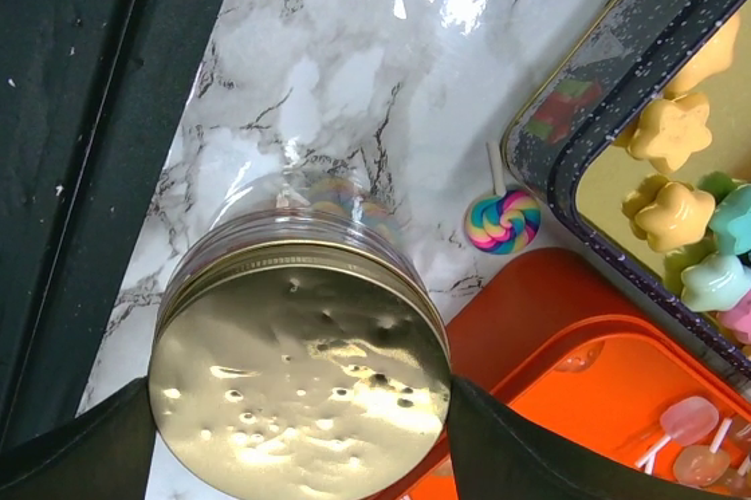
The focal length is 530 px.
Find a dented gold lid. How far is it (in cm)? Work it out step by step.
Location: (299, 371)
Edge pixels: (152, 360), (448, 391)
Span in the image = √((448 − 152)² + (391 − 360)²) = 298 px
Real span ≈ 7.8 cm
Depth = focal length × real span / span in the image = 530 × 7.8 / 298 = 13.9 cm
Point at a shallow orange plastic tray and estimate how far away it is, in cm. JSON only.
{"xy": [546, 307], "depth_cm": 17.2}
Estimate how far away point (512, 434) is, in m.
0.099
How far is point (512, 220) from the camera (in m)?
0.190
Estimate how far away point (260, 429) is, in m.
0.144
